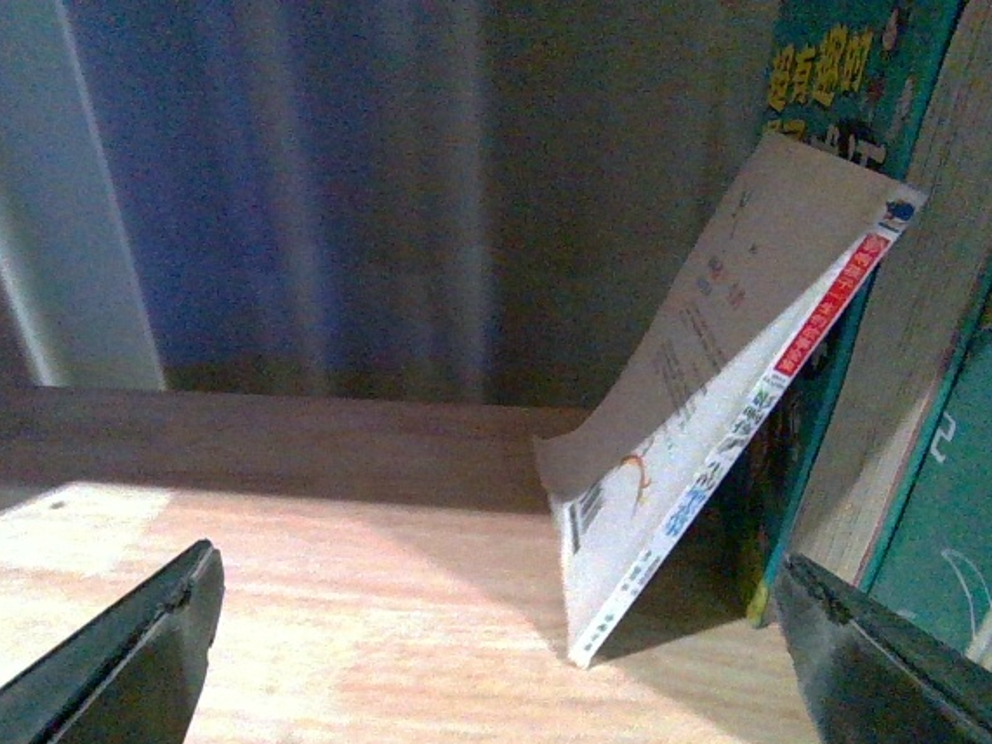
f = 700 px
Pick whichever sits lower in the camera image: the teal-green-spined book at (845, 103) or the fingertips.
the fingertips

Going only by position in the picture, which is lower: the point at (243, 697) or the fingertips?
the point at (243, 697)

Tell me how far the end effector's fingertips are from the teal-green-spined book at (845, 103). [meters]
around 0.24 m

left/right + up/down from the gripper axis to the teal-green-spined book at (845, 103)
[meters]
0.13 m to the right; 0.05 m up

